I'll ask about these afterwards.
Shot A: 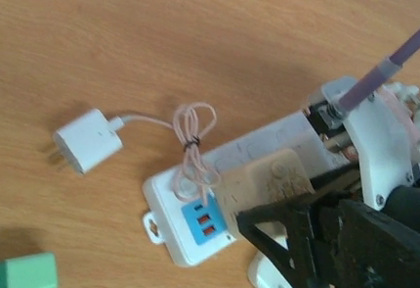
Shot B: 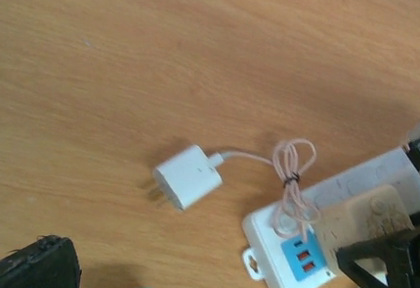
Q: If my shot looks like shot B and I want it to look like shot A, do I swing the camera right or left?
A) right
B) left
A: A
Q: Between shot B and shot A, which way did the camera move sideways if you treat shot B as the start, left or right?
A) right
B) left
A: A
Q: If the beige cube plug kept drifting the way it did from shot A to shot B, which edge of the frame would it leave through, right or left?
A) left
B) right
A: B
